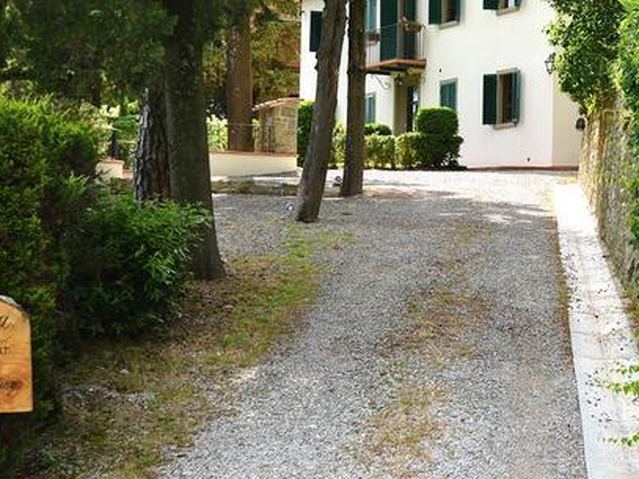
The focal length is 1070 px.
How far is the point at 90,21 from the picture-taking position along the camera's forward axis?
29.2 feet

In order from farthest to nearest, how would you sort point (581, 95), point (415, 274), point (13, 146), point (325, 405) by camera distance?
point (581, 95) → point (415, 274) → point (325, 405) → point (13, 146)

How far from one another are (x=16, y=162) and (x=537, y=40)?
768 inches

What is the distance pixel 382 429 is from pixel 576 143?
18.3m

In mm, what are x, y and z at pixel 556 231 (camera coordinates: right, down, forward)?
(3200, -104, 14125)

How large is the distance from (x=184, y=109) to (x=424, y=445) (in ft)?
16.8

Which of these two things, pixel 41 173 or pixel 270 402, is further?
pixel 270 402

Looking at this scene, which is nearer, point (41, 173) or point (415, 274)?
point (41, 173)

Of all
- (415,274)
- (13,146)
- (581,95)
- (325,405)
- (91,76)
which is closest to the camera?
(13,146)

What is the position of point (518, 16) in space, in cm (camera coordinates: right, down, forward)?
(473, -531, 2481)

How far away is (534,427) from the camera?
23.3ft

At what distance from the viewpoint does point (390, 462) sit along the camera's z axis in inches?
260

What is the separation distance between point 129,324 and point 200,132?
2.61 m

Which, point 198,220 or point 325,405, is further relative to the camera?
point 198,220

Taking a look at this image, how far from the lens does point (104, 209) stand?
896 centimetres

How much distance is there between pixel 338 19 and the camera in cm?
1464

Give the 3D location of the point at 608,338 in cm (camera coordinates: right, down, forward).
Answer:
(245, 84, 884)

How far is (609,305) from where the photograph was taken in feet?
32.5

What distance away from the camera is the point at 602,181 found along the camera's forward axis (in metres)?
13.4

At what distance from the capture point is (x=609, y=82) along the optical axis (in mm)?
12822

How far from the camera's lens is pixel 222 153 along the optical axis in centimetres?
2219

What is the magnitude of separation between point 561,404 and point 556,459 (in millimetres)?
1159

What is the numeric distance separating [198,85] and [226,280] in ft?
6.67
